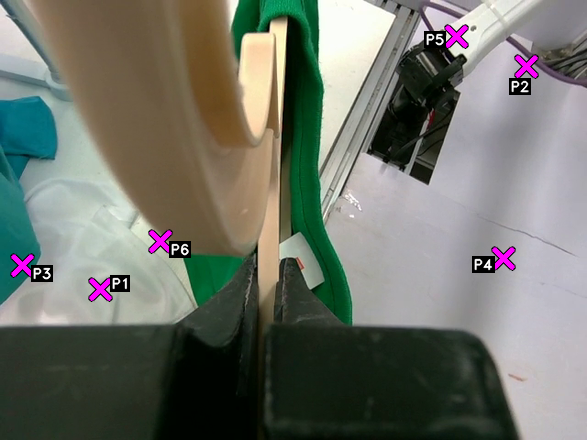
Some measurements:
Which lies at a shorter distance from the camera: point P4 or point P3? Pretty sure it's point P3.
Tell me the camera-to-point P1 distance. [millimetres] Around 462 mm.
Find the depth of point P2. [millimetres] 694 mm or so.
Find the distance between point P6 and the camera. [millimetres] I'd say 512 mm.
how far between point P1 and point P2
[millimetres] Close to 841 mm.
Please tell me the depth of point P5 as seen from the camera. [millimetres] 475 mm.
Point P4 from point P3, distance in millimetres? It comes to 634 mm.
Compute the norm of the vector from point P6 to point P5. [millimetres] ~492 mm
